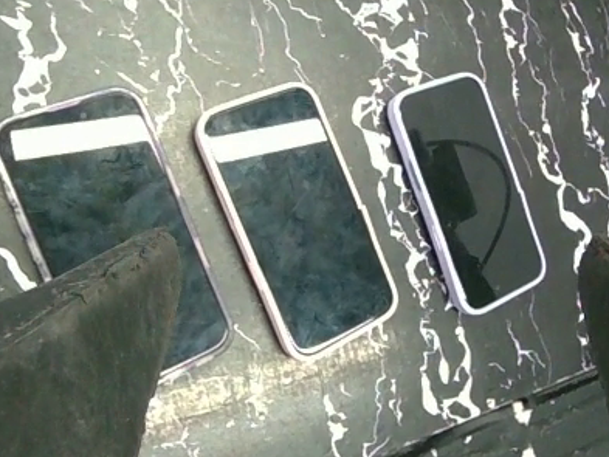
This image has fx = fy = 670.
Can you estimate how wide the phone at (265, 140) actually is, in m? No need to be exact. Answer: roughly 0.08 meters
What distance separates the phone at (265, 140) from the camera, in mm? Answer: Roughly 379 millimeters.
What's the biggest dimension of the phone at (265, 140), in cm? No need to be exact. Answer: Probably 15 centimeters.
